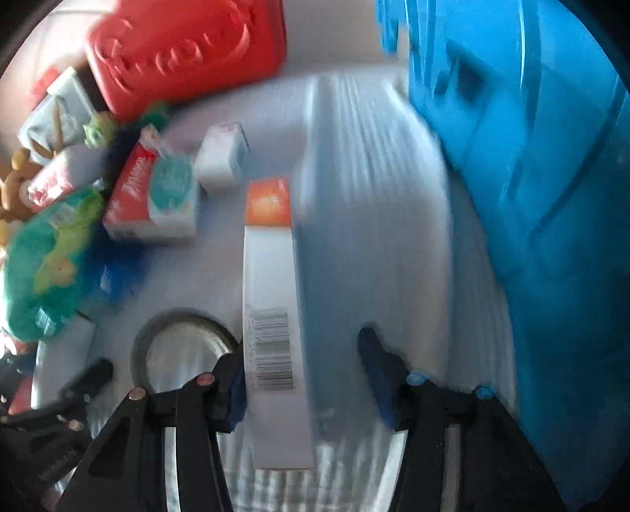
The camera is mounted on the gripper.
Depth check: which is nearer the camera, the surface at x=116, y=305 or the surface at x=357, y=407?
the surface at x=357, y=407
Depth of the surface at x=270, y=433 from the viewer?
3.0 in
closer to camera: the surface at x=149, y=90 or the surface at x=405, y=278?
the surface at x=405, y=278
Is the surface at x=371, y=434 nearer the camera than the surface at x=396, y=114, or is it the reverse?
the surface at x=371, y=434
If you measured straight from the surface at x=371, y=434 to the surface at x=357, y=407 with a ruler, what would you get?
0.7 in
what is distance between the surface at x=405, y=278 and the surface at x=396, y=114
6.9 in
